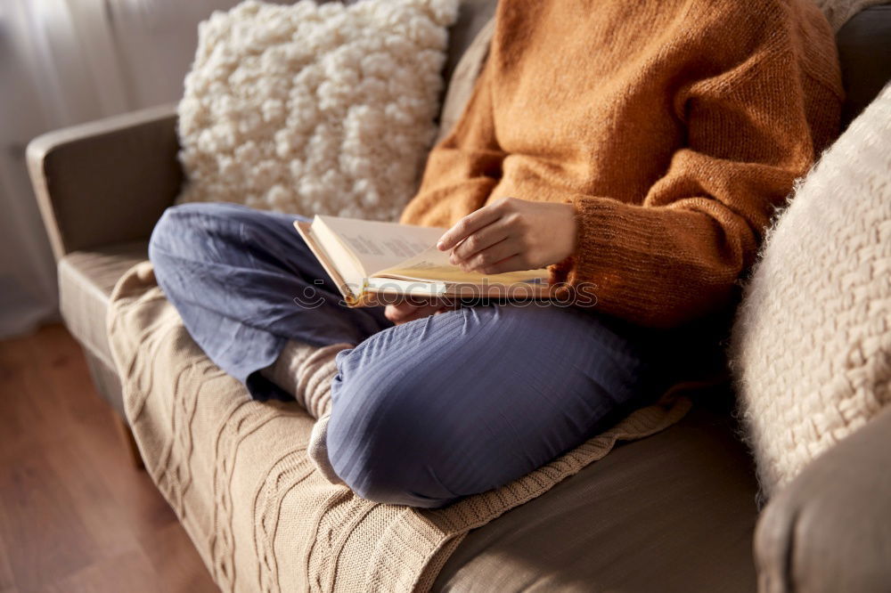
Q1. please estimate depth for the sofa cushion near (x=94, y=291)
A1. 1.99 metres

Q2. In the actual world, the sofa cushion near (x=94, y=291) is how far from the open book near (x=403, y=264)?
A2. 0.85 metres

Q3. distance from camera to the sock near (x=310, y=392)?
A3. 1.51 metres

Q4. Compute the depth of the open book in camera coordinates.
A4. 1.37 metres

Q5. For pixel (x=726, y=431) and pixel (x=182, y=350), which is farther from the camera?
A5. pixel (x=182, y=350)

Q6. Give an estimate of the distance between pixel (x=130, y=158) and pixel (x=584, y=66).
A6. 0.98 metres

